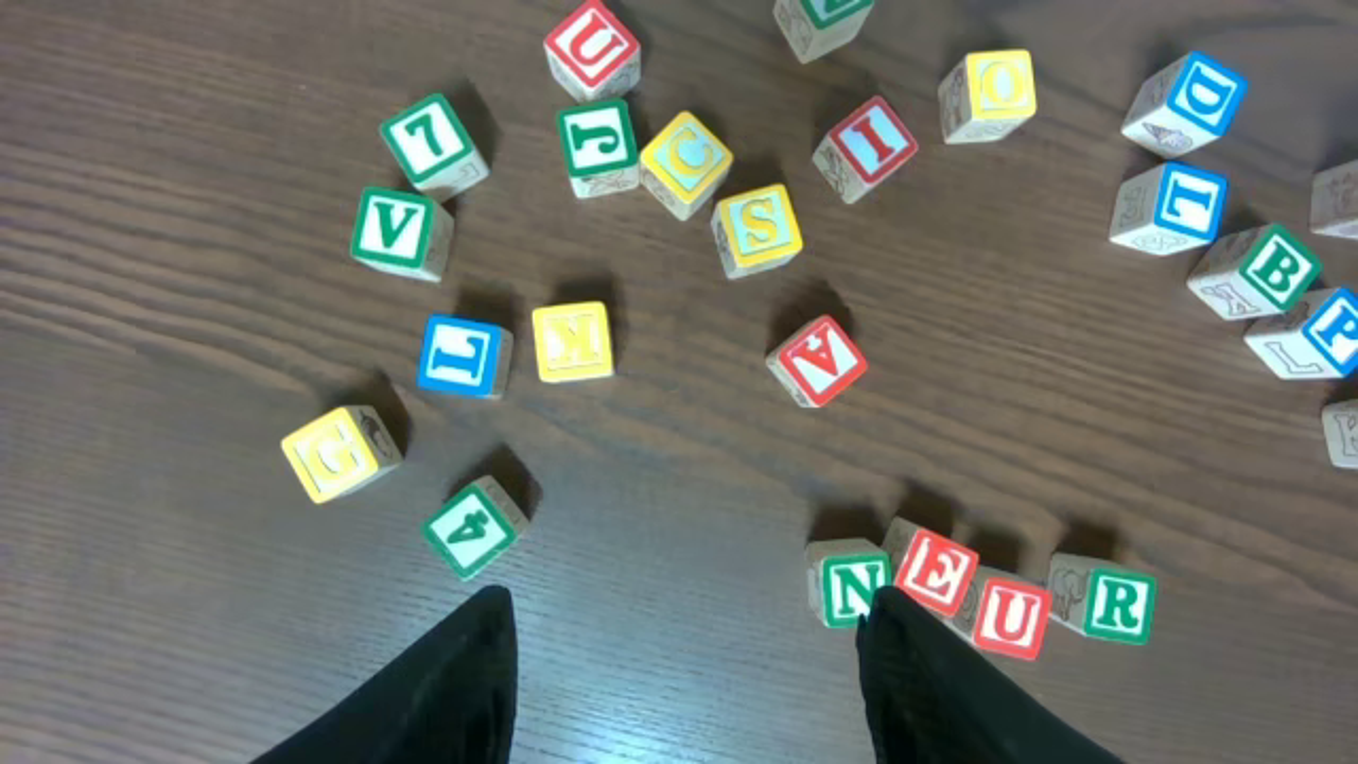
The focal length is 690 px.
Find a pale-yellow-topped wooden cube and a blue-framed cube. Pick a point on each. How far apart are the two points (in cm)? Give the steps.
Pale-yellow-topped wooden cube: at (686, 158), depth: about 28.8 cm
Blue-framed cube: at (469, 346), depth: about 28.2 cm
Offset across the image: about 11.9 cm
Depth offset = 28.8 - 28.2 = 0.6 cm
Straight-line distance = sqrt(offset across the image^2 + depth offset^2) = sqrt(11.9^2 + 0.6^2) = 11.9 cm
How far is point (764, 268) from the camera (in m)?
0.309
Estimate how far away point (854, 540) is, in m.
0.312
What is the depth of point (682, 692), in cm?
31.3
